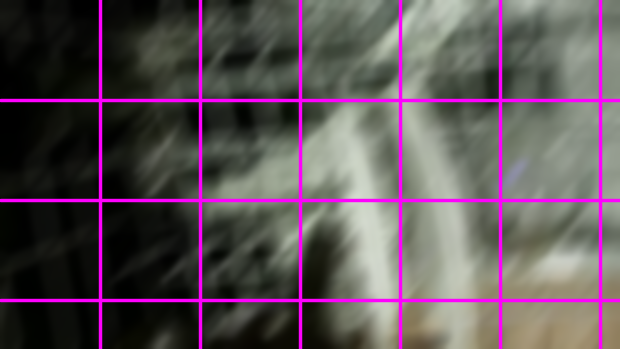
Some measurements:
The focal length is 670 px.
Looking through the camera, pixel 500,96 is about 519 millimeters away.
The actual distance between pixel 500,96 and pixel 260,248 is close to 250 millimeters.
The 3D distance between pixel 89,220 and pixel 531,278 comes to 379 millimeters.
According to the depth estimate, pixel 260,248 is 609 millimeters from the camera.
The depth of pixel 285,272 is 598 millimeters.
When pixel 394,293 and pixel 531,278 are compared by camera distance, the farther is pixel 531,278.
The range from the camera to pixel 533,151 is 391 millimeters.
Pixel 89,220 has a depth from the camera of 593 millimeters.
